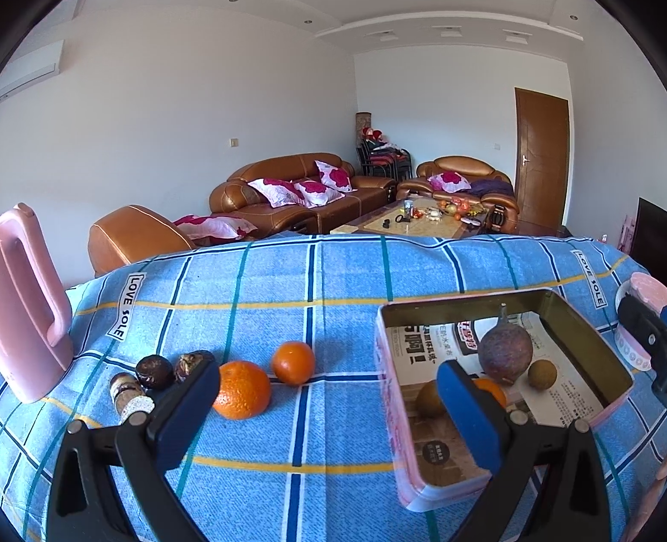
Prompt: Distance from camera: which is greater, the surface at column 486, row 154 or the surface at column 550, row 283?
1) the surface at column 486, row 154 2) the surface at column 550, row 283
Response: 1) the surface at column 486, row 154

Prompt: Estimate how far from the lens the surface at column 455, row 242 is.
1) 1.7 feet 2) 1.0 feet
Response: 2) 1.0 feet

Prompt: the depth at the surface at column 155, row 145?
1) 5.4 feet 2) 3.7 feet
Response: 1) 5.4 feet

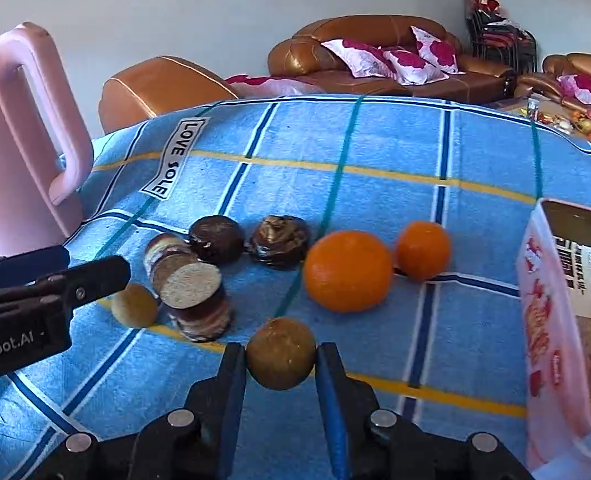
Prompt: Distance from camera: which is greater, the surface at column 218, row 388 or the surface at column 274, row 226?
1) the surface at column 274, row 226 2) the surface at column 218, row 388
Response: 1) the surface at column 274, row 226

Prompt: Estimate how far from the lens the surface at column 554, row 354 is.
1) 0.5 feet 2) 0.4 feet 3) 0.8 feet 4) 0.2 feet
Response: 2) 0.4 feet

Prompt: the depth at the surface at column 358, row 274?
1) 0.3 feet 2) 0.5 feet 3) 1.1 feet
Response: 2) 0.5 feet

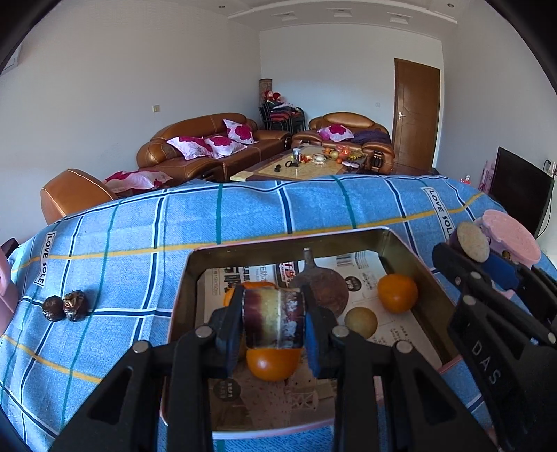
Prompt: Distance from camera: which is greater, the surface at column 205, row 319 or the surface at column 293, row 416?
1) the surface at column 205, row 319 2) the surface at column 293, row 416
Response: 1) the surface at column 205, row 319

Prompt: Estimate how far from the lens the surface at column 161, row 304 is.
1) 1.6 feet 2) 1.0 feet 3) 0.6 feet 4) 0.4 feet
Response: 3) 0.6 feet

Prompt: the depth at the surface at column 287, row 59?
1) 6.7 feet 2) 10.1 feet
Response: 2) 10.1 feet

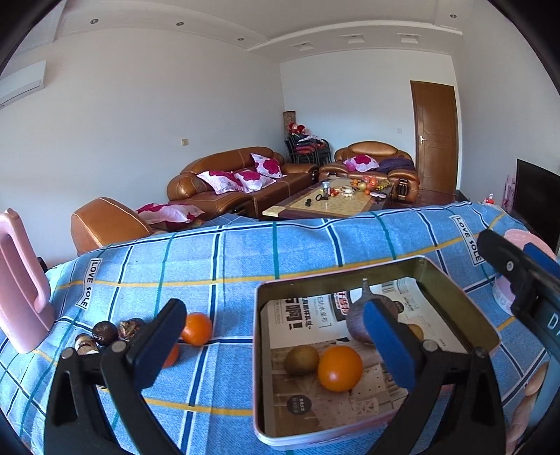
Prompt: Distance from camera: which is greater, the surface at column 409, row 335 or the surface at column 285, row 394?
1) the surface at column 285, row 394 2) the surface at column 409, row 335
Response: 1) the surface at column 285, row 394

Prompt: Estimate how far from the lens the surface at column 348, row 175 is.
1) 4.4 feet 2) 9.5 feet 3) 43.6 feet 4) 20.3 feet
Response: 2) 9.5 feet

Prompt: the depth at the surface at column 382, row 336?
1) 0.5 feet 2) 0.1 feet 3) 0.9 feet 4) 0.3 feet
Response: 4) 0.3 feet

